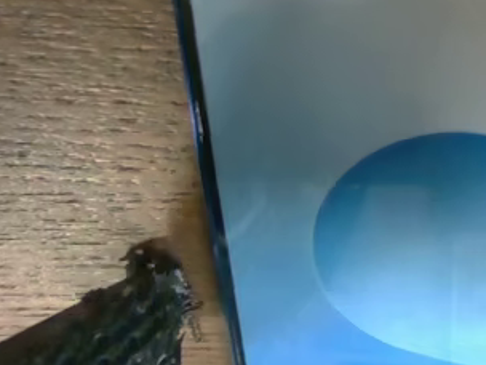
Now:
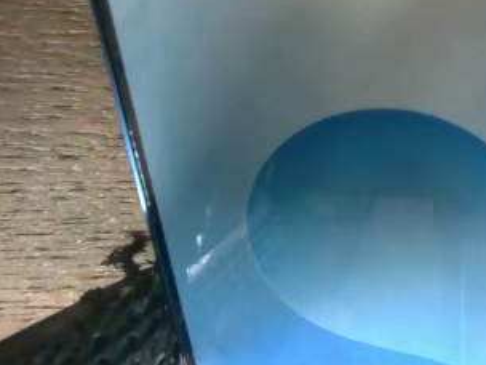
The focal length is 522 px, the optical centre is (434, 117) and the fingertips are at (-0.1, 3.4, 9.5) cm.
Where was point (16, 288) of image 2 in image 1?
[65, 296]
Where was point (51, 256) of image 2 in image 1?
[104, 265]
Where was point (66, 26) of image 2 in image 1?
[138, 42]
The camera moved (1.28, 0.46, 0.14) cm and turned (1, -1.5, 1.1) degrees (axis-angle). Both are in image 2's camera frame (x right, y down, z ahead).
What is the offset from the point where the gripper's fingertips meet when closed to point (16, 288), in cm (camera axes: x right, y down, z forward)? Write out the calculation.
Match in image 1: (65, 296)
Lens distortion: small
Corrected for the turn = (65, 296) rotated by (-1, 1.5, -1.1) degrees = (86, 310)
Disparity in x = 86 - 16 = 70 px
Pixels from centre = 86 - 434 = -348 px
Depth = (focal length * move right - pixels from centre * move ahead) / disparity = (522 * 1.28 - (-348) * 0.14) / 70 = (668.16 - (-48.72)) / 70 = 716.88 / 70 = 10.2 cm
Right of the camera = (x - centre x) * depth / focal length = (16 - 434) * 10.2 / 522 = -8.2 cm
Down from the camera = (y - centre y) * depth / focal length = (288 - 117) * 10.2 / 522 = 3.3 cm
Offset = (right, down, depth) - fingertips = (-8.2, 3.3, 10.2) - (-0.1, 3.4, 9.5) = (-8.1, -0.1, 0.7) cm
Would the fingertips close on that exact spot? no
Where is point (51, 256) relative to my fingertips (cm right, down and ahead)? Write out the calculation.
Match in image 1: (104, 265)
Lens distortion: small
Corrected for the turn = (104, 265) rotated by (-1, 1.5, -1.1) degrees = (124, 279)
Disparity in x = 124 - 51 = 73 px
Pixels from centre = 124 - 434 = -310 px
Depth = (focal length * move right - pixels from centre * move ahead) / disparity = (522 * 1.28 - (-310) * 0.14) / 73 = (668.16 - (-43.4)) / 73 = 711.56 / 73 = 9.7 cm
Right of the camera = (x - centre x) * depth / focal length = (51 - 434) * 9.7 / 522 = -7.1 cm
Down from the camera = (y - centre y) * depth / focal length = (256 - 117) * 9.7 / 522 = 2.6 cm
Offset = (right, down, depth) - fingertips = (-7.1, 2.6, 9.7) - (-0.1, 3.4, 9.5) = (-7.0, -0.8, 0.2) cm
Would the fingertips close on that exact spot? no
